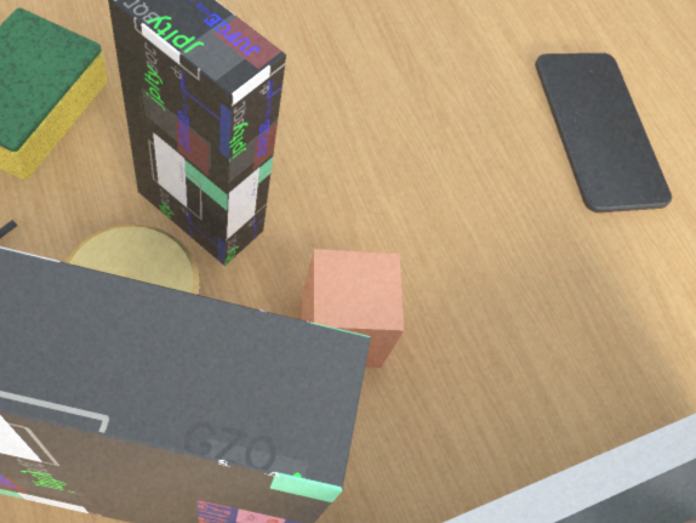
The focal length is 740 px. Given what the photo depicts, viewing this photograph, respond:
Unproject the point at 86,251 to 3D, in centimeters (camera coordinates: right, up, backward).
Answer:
(-16.4, 0.6, -46.4)

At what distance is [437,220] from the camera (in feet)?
1.84

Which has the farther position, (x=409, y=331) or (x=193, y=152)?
(x=409, y=331)

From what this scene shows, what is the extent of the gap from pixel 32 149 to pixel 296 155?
0.19 meters

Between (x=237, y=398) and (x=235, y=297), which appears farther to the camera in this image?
(x=235, y=297)

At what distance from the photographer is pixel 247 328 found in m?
0.27

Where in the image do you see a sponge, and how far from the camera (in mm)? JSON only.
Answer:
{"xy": [26, 91], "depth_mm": 505}

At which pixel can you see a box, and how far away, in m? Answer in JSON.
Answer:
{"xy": [198, 111], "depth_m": 0.388}

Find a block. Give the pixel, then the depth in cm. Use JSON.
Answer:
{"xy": [357, 297], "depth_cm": 44.5}

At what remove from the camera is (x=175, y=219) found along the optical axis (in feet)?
1.69

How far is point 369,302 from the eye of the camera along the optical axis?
445mm

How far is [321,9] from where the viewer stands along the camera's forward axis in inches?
25.22

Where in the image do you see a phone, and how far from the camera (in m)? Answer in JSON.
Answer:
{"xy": [602, 132], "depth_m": 0.618}

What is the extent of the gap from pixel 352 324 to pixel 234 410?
188mm

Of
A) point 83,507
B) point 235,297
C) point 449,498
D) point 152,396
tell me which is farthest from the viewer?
point 235,297

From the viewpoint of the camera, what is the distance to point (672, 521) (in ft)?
1.58

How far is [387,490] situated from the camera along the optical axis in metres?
0.46

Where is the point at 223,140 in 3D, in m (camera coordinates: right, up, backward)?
(-0.065, 0.064, -0.391)

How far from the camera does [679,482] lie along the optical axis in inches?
19.43

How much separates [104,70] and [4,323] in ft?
1.14

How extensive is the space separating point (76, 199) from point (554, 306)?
35.0 centimetres
